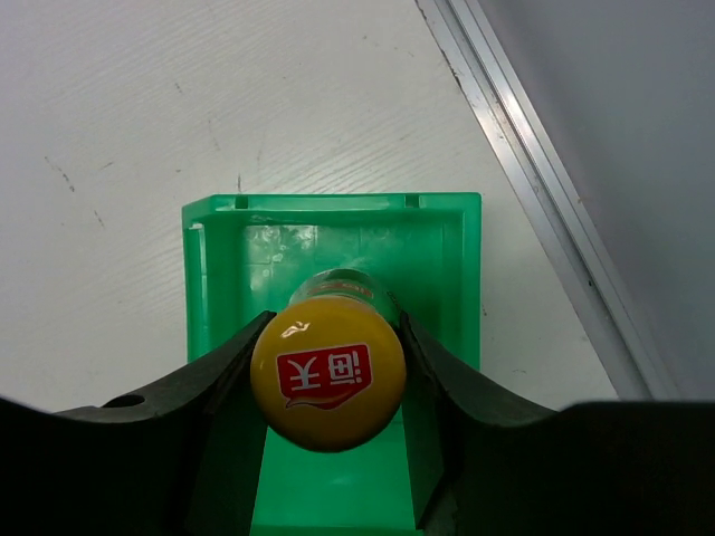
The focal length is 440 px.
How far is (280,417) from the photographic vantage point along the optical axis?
90 mm

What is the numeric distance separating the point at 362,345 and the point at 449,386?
19 mm

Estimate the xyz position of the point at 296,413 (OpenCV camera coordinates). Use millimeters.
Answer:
(-13, 29, 90)

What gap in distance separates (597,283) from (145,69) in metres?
0.36

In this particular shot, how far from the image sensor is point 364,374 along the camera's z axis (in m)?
0.09

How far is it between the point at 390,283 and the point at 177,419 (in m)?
0.24

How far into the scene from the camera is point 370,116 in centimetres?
30.2

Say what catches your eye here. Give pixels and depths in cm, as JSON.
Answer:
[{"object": "metal rail", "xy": [536, 190], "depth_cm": 31.8}, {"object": "bin", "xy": [229, 256], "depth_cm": 29.6}, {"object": "yellow cap", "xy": [327, 381], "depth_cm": 8.9}]

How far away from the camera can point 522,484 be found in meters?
0.05

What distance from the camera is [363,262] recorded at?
0.31 meters

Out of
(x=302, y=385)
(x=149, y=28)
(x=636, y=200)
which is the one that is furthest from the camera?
(x=149, y=28)

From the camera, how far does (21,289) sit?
1.052 ft

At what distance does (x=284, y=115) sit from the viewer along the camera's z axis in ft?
1.00

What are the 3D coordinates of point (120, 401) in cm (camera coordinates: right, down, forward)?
(-4.2, 2.2, 7.7)

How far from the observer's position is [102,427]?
1.83 inches

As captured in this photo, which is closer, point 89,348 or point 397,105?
point 397,105

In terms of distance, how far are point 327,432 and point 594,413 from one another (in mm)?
66
